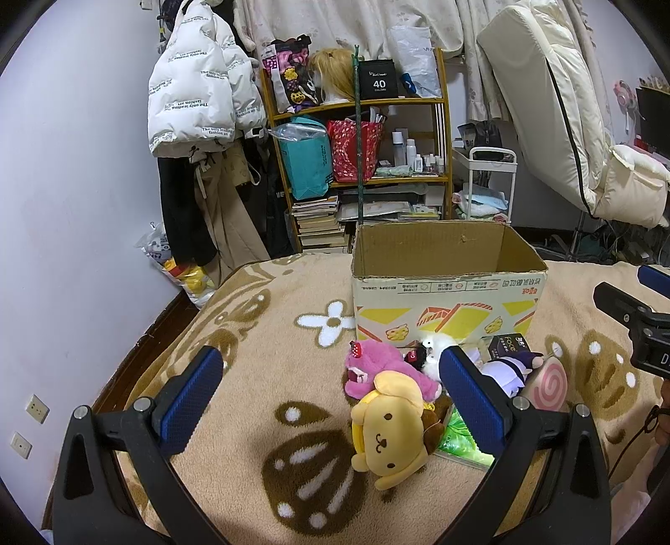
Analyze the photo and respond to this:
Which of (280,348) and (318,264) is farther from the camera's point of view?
(318,264)

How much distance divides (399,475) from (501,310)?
8.62 inches

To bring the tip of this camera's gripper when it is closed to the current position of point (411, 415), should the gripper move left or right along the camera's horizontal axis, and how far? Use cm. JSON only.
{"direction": "right", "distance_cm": 7.0}

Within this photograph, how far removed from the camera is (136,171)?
0.824 meters

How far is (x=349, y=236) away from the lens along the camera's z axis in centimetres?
115.3

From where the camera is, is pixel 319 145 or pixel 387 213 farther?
pixel 387 213

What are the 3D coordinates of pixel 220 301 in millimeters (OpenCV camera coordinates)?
(-230, 58, 502)

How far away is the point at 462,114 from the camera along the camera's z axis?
961 millimetres

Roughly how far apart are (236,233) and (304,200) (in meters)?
0.328

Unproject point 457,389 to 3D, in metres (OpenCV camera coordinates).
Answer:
(0.049, 0.045, 0.085)

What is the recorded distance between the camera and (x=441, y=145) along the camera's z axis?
37.10 inches

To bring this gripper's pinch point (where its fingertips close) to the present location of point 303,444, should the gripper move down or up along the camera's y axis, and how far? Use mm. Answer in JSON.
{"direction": "down", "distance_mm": 144}

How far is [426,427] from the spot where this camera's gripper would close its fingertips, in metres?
0.150

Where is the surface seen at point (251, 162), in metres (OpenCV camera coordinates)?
(-0.361, -0.504, 1.062)

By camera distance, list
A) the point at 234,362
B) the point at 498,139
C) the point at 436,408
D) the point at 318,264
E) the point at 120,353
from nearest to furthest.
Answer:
the point at 436,408
the point at 234,362
the point at 318,264
the point at 498,139
the point at 120,353

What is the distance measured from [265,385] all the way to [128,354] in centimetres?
102.2

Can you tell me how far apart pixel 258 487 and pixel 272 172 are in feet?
3.850

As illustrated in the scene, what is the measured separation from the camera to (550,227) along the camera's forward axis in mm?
1134

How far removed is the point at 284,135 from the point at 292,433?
0.935 m

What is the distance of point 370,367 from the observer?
0.261m

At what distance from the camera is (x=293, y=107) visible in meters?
0.854

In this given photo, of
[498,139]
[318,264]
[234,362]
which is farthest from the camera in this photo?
[498,139]

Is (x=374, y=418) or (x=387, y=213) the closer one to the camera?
(x=374, y=418)

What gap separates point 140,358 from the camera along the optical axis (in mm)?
895

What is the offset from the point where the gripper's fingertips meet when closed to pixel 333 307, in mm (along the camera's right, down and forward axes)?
(3, 19, 277)

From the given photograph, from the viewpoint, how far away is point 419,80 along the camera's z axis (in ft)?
2.405

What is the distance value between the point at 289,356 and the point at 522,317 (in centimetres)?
31.6
